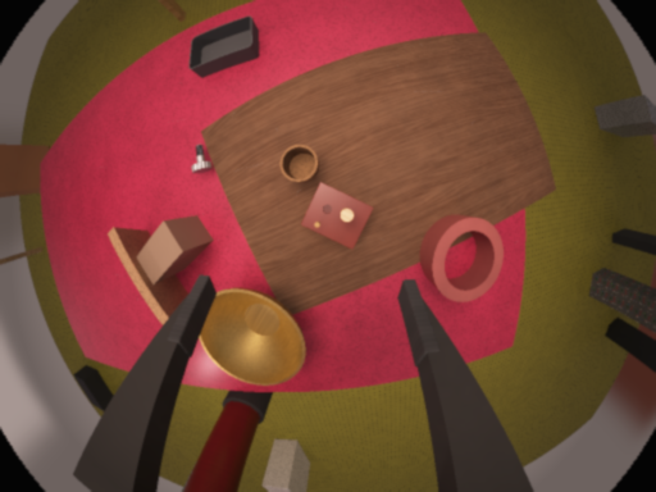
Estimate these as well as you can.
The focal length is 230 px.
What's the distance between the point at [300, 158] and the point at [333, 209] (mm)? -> Approx. 80 millimeters.
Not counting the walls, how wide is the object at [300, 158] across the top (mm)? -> Approx. 38 millimeters.
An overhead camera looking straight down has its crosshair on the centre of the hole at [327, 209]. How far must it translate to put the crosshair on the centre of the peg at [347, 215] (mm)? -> Approx. 22 millimeters.
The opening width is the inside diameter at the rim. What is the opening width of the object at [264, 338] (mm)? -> Approx. 143 millimeters.
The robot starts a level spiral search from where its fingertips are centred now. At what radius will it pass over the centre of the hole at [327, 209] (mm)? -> Approx. 31 millimeters.
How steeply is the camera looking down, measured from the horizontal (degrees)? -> Approx. 78°.
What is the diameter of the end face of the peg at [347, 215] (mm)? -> Approx. 13 millimeters.
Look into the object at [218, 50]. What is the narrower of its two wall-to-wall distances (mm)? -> Approx. 68 millimeters.
